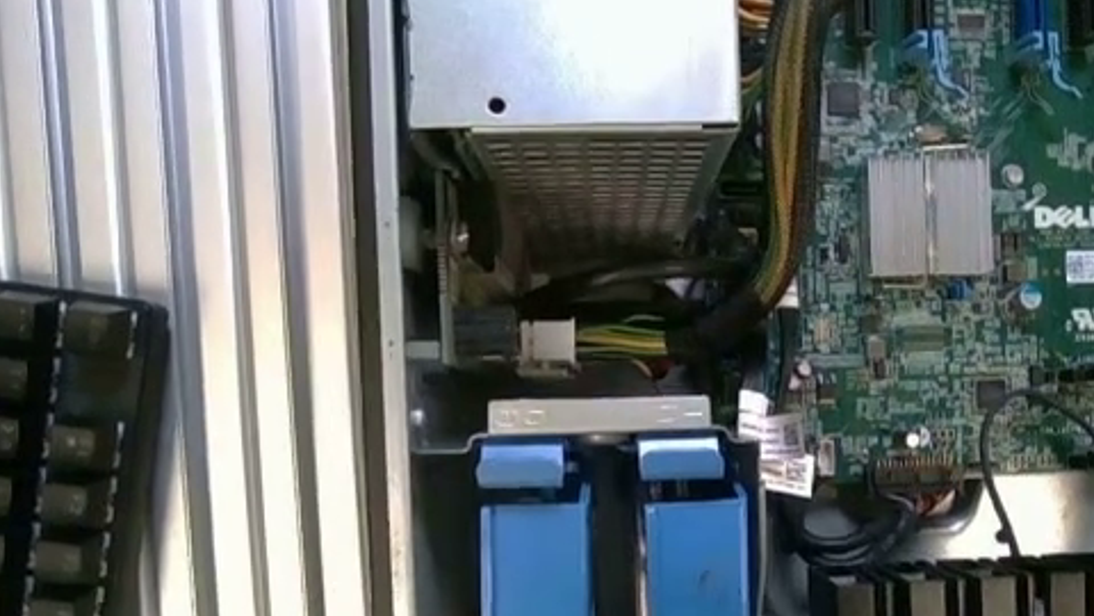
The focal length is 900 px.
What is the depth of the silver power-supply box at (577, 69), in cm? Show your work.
True span ≈ 6.1 cm
Opposite edges: (409, 69), (737, 69)
Apparent span = 737 - 409 = 328 px
Depth = focal length × true span / apparent span = 900 × 6.1 / 328 = 16.7 cm
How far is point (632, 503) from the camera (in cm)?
19.6
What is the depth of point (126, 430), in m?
0.30
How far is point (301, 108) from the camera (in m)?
0.33
